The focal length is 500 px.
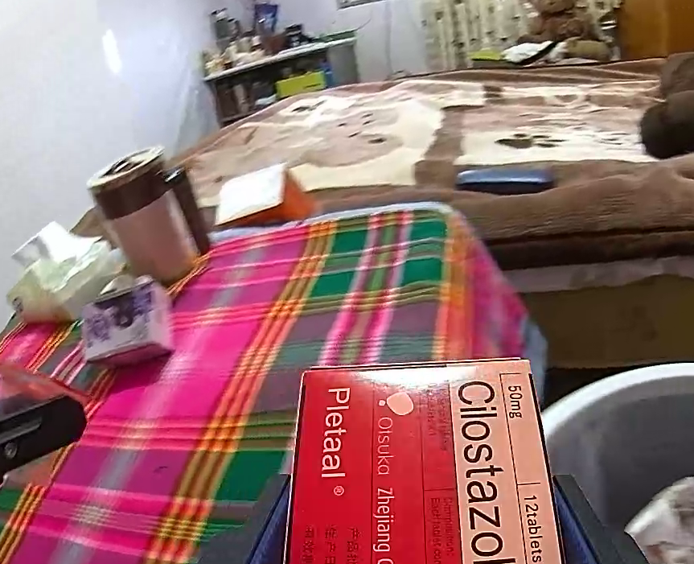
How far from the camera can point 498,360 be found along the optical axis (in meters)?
0.117

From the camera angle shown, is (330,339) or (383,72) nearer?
(330,339)

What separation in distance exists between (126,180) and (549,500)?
1.486ft

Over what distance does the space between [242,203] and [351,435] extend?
0.495m

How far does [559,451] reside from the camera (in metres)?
0.222

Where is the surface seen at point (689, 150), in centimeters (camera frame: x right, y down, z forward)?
(54.5, -24.4, 65.5)

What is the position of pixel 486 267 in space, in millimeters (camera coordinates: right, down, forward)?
(130, -15, 454)

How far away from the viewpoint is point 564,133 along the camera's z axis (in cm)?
90.9

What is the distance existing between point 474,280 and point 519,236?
0.193m

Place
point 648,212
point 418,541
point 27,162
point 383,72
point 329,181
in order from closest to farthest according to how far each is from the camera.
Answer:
1. point 418,541
2. point 648,212
3. point 329,181
4. point 27,162
5. point 383,72

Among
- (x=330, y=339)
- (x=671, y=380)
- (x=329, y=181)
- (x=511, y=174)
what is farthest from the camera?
(x=329, y=181)

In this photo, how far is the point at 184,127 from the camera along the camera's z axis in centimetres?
226.5

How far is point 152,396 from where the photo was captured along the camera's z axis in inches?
13.09

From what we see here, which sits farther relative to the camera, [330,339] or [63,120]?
[63,120]

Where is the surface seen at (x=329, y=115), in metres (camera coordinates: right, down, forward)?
(-0.062, -0.491, 1.406)

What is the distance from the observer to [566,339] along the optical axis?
0.598 m

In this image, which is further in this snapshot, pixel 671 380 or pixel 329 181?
pixel 329 181

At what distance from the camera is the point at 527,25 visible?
221.0 centimetres

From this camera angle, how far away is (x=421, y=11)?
236.4 centimetres

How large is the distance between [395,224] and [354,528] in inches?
15.12

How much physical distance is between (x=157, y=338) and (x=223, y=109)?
2.430 metres

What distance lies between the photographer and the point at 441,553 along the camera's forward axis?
0.274 ft

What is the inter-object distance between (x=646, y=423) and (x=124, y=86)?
2.192 metres
